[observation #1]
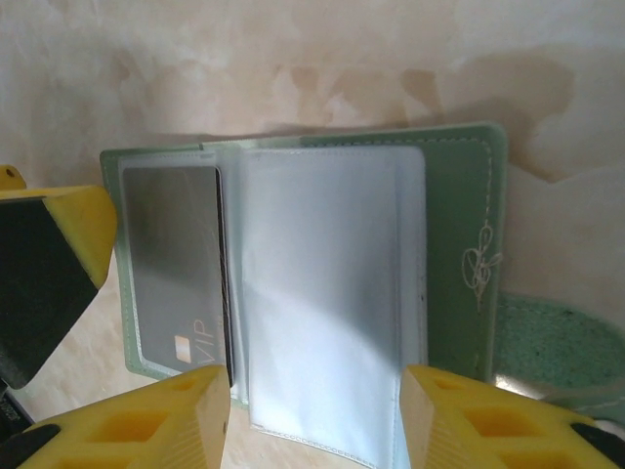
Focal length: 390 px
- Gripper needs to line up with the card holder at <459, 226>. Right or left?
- right
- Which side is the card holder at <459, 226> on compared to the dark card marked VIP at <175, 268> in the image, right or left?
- right
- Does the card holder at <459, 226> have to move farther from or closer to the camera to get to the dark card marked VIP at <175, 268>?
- farther
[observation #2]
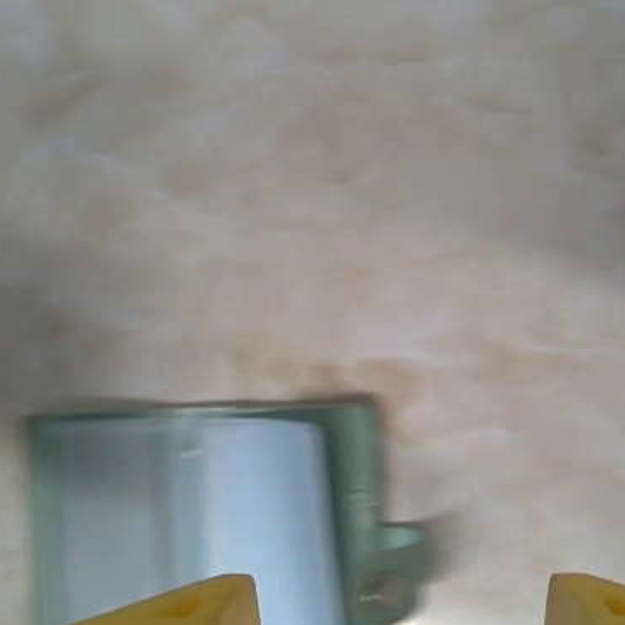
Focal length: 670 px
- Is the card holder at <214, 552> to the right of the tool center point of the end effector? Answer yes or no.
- no
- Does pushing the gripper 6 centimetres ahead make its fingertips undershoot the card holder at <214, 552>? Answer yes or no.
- yes
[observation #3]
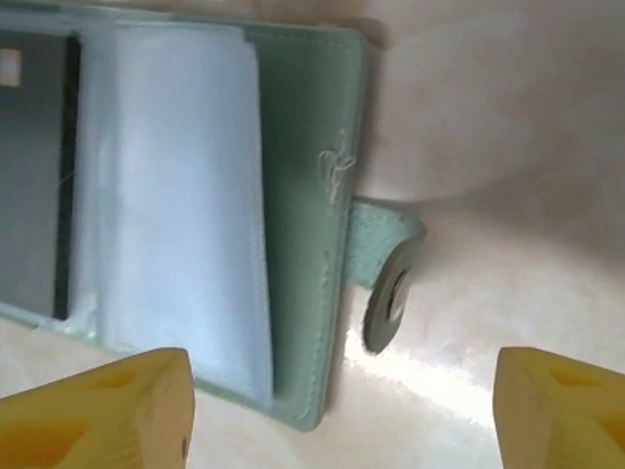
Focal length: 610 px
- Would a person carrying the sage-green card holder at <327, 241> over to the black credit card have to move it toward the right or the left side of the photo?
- left
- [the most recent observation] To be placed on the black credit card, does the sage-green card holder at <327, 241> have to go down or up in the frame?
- up
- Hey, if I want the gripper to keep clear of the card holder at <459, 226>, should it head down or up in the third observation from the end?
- down
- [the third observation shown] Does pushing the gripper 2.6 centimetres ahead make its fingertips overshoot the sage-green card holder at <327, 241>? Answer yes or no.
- no
